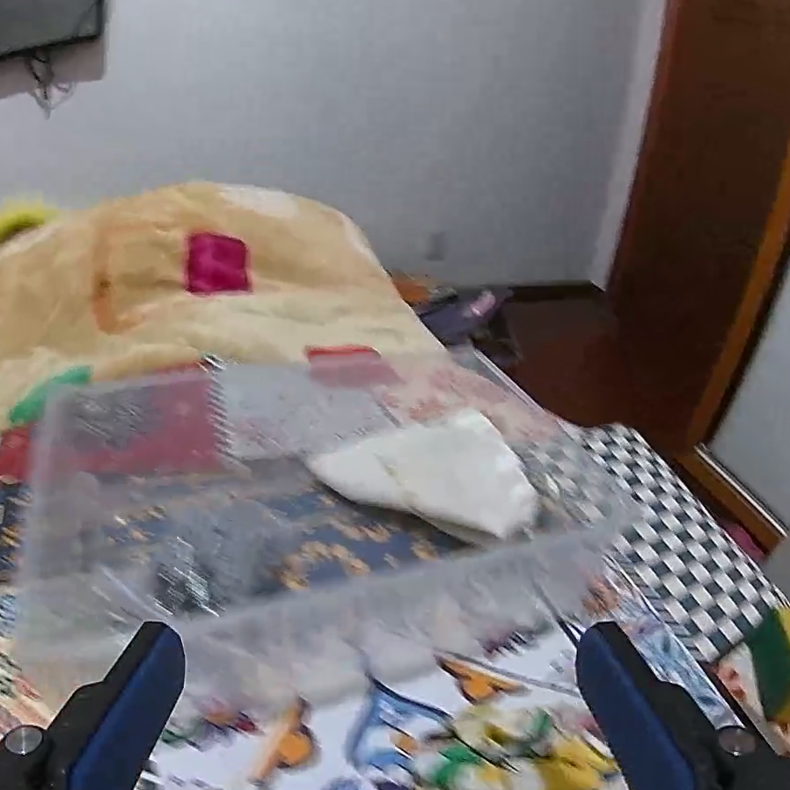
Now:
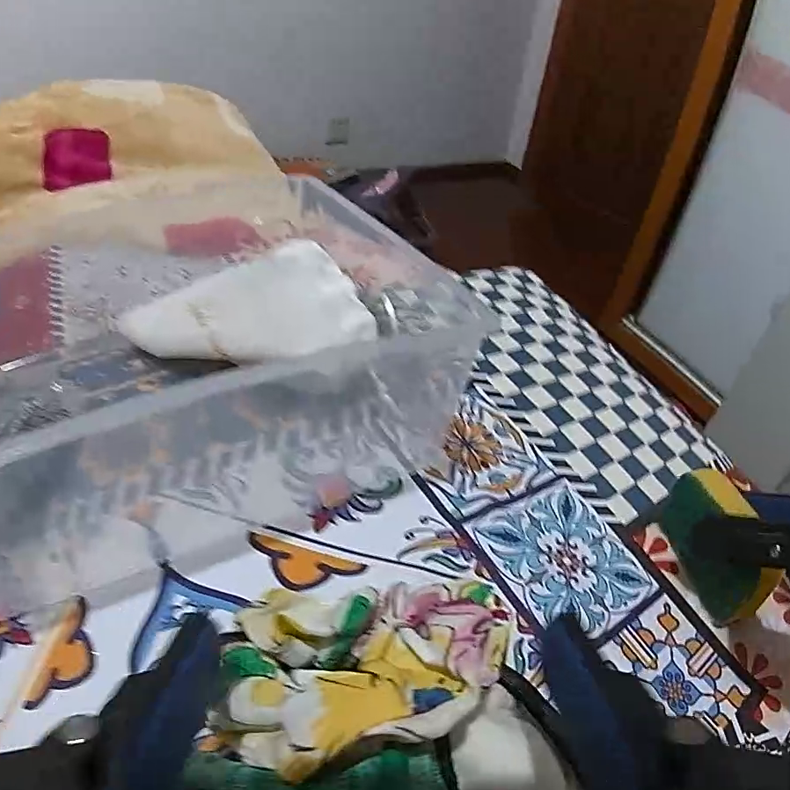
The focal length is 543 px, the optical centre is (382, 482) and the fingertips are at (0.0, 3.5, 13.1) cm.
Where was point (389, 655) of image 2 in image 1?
[577, 750]
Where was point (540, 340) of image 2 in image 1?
[646, 501]
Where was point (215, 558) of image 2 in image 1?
[410, 675]
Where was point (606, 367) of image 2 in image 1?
[698, 525]
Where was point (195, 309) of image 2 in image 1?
[386, 465]
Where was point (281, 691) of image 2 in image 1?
[501, 772]
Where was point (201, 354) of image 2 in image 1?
[395, 506]
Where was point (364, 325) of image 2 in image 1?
[527, 498]
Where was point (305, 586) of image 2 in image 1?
[482, 701]
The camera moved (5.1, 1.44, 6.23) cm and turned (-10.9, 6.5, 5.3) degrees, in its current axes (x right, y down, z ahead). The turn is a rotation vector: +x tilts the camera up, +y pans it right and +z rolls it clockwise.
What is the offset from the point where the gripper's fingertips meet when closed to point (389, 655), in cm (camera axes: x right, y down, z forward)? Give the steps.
In image 1: (577, 750)
Lens distortion: too large to triangulate
Estimated depth ≈ 10.9 cm
Right of the camera = (x - centre x) * depth / focal length = (389 - 382) * 10.9 / 543 = 0.1 cm
Down from the camera = (y - centre y) * depth / focal length = (655 - 482) * 10.9 / 543 = 3.5 cm
Offset = (right, down, depth) - fingertips = (0.1, 3.5, 10.9) - (0.0, 3.5, 13.1) = (0.1, 0.0, -2.2) cm
Would closing now pinch that exact spot? yes
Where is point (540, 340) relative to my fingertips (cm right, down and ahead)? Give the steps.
In image 1: (646, 501)
Lens distortion: too large to triangulate
Estimated depth ≈ 30.9 cm
Right of the camera ≈ 9.5 cm
Down from the camera ≈ -8.5 cm
Offset = (right, down, depth) - fingertips = (9.5, -8.5, 30.9) - (0.0, 3.5, 13.1) = (9.5, -12.0, 17.8) cm
Would closing now pinch that exact spot? no
